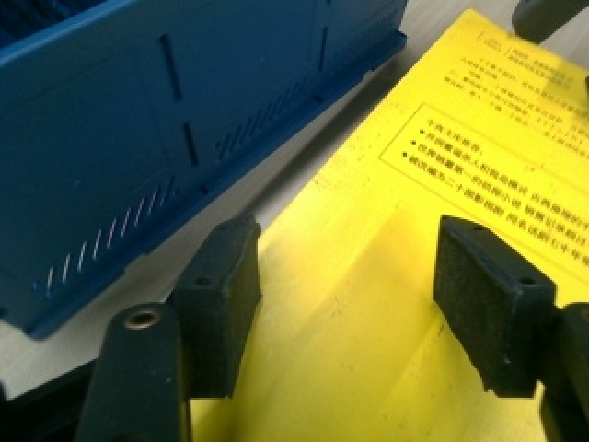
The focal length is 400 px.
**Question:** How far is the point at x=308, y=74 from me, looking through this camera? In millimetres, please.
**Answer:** 195 millimetres

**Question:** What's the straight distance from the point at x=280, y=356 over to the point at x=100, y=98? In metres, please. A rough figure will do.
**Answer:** 0.08 metres

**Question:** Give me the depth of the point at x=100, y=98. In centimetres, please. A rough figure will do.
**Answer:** 11 centimetres

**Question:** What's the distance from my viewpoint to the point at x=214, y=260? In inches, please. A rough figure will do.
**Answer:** 3 inches

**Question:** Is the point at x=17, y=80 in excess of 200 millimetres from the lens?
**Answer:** nope

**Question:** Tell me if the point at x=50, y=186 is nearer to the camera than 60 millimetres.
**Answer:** nope

